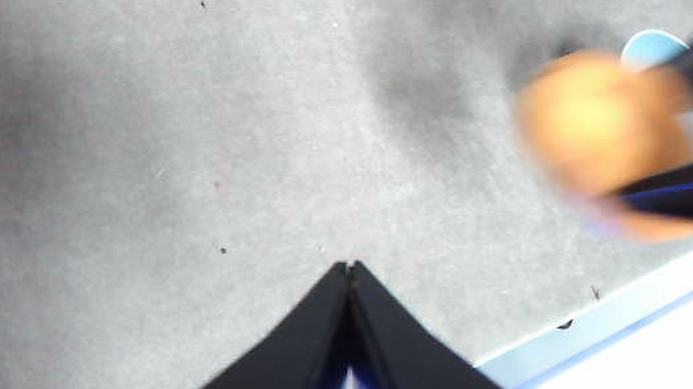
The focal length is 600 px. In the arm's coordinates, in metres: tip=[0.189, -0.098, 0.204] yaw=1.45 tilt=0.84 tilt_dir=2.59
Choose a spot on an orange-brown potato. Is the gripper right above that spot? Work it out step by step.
Orange-brown potato: at (598, 121)
Spot straight below the gripper: (179, 362)
Error right in the picture ≈ 0.117 m
Error up in the picture ≈ 0.079 m
Picture right, in the arm's axes = (cos(yaw), sin(yaw)) = (cos(1.45), sin(1.45)) = (0.121, 0.993)
Picture up, in the arm's axes = (-sin(yaw), cos(yaw)) = (-0.993, 0.121)
Move = error right × picture right + error up × picture up = 0.117 × (0.121, 0.993) + 0.079 × (-0.993, 0.121) = (-0.064, 0.126) m
Target = tip + move = (0.189, -0.098) + (-0.064, 0.126) = (0.125, 0.028) m
Length of the move = √((-0.064)² + 0.126²) = 0.141 m
Lined up (within 0.02 m)? 0.141 ≥ 0.02, so no
